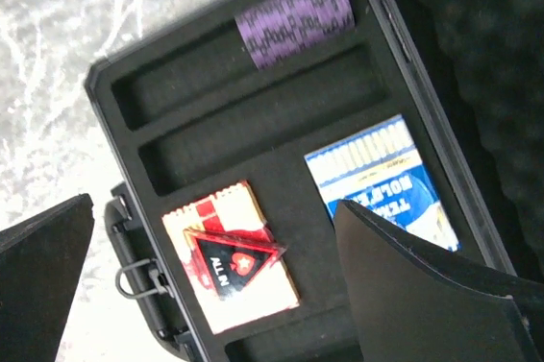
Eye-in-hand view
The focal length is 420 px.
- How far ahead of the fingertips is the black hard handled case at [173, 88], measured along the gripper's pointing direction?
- It's 16.0 centimetres.
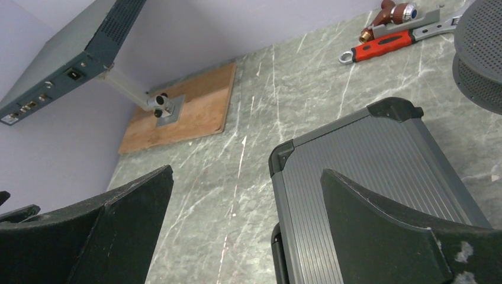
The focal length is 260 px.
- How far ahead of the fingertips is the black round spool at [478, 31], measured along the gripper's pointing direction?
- It's 25.4 centimetres.
